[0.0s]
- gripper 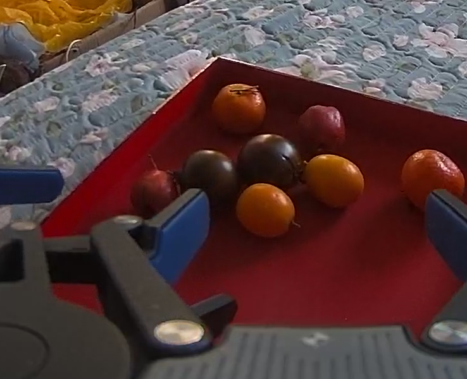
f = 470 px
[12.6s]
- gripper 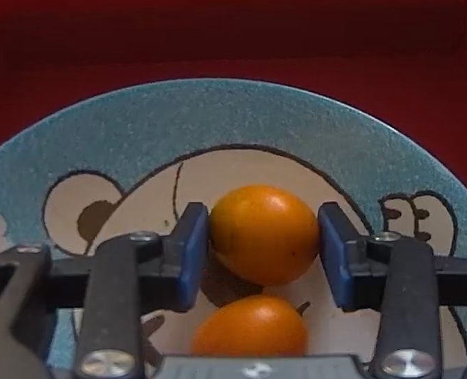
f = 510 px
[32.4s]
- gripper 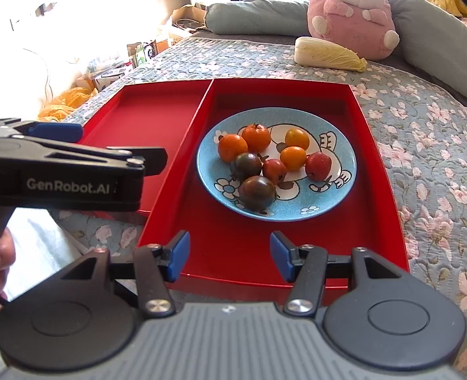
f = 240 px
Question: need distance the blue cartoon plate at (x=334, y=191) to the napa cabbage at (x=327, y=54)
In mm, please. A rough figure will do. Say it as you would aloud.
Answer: Four hundred forty-two millimetres.

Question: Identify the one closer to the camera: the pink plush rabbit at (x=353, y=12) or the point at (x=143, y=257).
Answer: The point at (x=143, y=257).

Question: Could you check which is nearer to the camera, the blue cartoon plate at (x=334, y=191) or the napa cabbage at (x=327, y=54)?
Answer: The blue cartoon plate.

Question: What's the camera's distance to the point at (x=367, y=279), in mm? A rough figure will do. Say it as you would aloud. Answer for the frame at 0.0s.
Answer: Two hundred fifty-four millimetres.

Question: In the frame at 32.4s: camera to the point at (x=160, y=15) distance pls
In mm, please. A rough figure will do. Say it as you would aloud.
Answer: One thousand six hundred ninety-four millimetres.

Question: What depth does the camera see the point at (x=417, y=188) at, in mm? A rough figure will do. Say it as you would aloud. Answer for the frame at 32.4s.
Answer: Two hundred seventy-three millimetres.

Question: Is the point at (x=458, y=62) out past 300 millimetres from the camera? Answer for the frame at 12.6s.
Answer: No.

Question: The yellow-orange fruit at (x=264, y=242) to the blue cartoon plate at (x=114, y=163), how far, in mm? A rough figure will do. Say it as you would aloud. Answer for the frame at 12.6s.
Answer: Seventy-nine millimetres.

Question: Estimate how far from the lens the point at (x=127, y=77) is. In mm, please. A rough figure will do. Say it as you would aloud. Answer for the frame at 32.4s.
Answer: Five hundred ninety-nine millimetres.

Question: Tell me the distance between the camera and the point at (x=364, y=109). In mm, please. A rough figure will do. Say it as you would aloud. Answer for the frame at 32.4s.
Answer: Four hundred twelve millimetres.

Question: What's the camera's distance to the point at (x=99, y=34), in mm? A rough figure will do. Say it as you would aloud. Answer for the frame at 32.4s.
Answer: One thousand two hundred thirty millimetres.

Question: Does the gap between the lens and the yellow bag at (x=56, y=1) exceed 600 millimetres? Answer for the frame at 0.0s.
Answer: Yes.

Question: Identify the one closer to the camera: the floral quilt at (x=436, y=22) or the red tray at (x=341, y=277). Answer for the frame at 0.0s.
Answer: The red tray.

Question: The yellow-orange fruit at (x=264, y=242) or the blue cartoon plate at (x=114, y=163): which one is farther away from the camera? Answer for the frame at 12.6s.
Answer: The blue cartoon plate.

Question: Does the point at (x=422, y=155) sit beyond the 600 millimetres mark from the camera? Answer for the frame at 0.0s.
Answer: No.

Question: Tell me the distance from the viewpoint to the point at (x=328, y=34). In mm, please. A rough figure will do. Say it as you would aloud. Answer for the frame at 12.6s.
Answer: Two hundred ten millimetres.

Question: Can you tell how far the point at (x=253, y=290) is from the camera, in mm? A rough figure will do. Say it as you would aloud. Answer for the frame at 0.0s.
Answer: Two hundred fifty-six millimetres.

